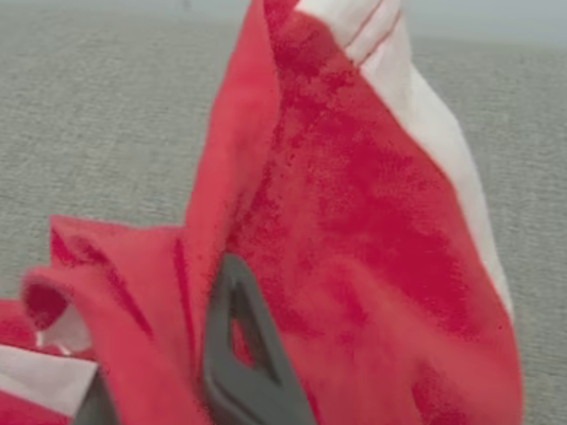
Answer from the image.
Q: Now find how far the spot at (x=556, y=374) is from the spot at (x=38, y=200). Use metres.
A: I'd say 0.177 m.
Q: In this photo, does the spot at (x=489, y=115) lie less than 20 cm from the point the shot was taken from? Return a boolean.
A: false
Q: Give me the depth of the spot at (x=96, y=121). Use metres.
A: Looks like 0.283 m.
